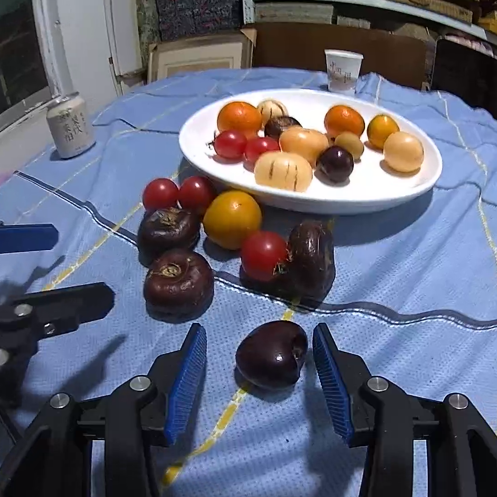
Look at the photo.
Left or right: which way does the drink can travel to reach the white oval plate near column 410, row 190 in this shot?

Right

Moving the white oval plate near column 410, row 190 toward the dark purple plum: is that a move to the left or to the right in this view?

Left

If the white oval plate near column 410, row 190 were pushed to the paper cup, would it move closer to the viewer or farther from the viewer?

Farther

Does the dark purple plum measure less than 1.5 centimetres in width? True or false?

False

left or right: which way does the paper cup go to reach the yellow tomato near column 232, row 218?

Left

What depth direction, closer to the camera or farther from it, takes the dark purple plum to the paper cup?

Farther

